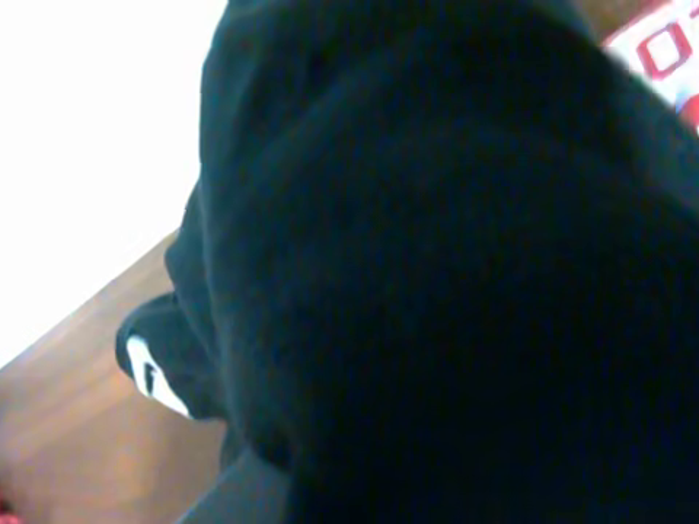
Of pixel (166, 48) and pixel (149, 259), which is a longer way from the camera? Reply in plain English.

It would be pixel (149, 259).

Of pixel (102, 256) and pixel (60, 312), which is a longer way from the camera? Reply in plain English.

It would be pixel (60, 312).

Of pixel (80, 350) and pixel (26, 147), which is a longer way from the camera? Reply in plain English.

It would be pixel (80, 350).

